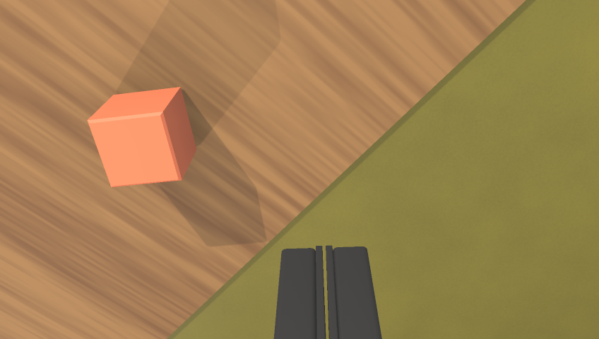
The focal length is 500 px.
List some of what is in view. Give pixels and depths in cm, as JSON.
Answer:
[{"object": "block", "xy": [144, 137], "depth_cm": 16.4}]

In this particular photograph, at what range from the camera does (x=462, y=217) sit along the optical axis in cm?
20.6

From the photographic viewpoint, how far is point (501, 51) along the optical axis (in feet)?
0.57

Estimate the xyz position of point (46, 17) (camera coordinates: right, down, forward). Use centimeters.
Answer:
(-8.6, -5.2, 17.1)

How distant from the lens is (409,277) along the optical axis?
0.22 m

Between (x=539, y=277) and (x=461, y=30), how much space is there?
0.386ft

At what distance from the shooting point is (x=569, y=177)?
0.20 meters

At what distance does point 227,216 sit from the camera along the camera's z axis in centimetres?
20.8

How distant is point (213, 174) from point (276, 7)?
69 millimetres

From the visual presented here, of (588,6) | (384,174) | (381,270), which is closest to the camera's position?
(588,6)

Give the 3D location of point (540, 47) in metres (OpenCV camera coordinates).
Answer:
(0.082, -0.042, 0.172)

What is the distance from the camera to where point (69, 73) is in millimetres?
181

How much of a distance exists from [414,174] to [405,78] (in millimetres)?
40

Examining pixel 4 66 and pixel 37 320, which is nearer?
pixel 4 66

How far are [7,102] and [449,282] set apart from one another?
193 mm

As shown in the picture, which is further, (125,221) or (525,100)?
(125,221)

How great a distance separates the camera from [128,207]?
207 millimetres

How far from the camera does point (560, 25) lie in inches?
6.64
